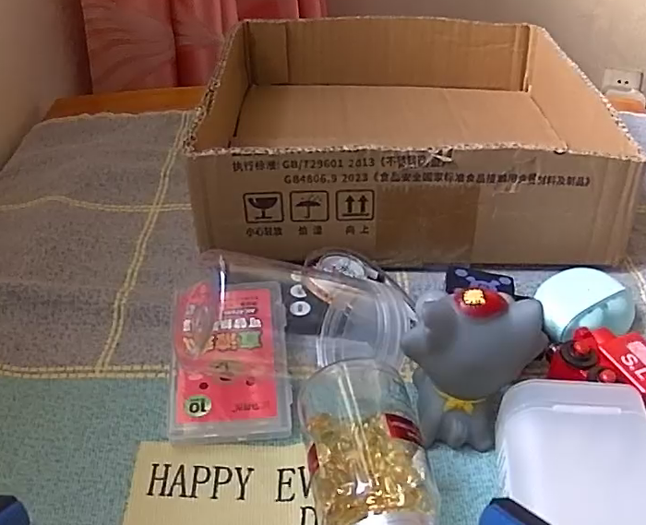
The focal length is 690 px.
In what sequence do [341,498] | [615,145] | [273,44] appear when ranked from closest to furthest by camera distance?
[341,498] < [615,145] < [273,44]

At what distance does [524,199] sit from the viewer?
0.359m

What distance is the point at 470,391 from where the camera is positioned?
10.86 inches

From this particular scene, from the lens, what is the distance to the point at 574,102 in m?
0.456

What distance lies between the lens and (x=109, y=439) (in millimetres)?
295

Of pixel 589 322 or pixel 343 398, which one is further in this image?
pixel 589 322

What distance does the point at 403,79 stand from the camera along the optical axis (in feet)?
1.874

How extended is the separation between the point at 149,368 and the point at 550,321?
203 millimetres

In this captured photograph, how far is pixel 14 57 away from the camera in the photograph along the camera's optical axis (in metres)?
0.545

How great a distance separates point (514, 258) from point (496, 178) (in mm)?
55

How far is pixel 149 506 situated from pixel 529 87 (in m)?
0.463

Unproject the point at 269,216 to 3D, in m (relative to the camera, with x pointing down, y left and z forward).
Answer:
(-0.025, 0.028, 0.366)

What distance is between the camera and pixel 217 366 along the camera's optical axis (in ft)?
1.025

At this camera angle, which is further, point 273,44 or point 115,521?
point 273,44

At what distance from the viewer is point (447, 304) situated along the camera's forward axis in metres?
0.263

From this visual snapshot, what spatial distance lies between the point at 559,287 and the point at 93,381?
0.244m

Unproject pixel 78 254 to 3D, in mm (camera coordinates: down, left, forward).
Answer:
(-7, 148, 402)

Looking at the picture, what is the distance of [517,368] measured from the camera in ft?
0.888

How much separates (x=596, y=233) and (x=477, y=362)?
6.05 inches

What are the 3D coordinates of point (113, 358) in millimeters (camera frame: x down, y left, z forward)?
(48, 106, 336)

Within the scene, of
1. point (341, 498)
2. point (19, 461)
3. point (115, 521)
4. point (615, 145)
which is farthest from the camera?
point (615, 145)

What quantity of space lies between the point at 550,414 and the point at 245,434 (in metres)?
0.129

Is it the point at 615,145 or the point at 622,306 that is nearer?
the point at 622,306
